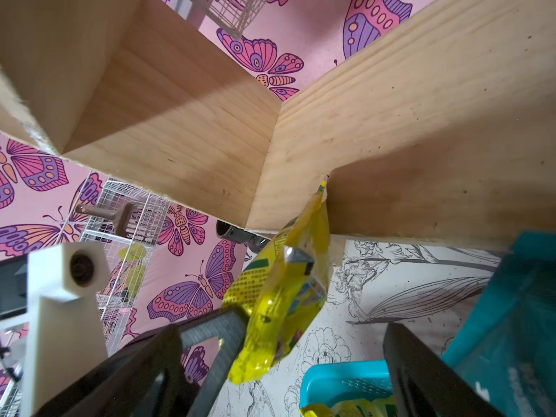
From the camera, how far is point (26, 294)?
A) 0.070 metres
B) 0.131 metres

B)

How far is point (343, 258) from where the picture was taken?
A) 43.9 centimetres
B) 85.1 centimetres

A)

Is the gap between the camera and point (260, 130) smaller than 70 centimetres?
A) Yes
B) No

A)

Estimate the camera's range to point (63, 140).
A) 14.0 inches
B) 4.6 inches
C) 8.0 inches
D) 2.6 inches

C)

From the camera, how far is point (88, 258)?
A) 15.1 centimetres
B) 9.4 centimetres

A)

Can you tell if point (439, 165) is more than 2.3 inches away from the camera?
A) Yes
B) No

A)

